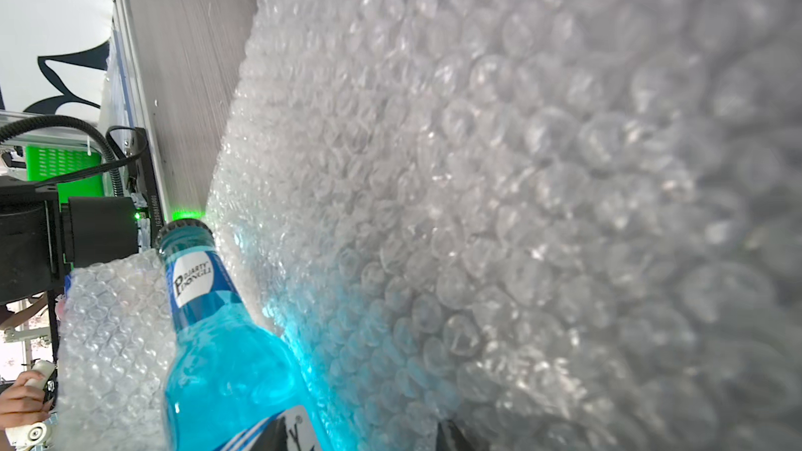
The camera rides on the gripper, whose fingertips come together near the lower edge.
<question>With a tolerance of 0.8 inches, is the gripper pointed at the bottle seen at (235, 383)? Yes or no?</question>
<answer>no</answer>
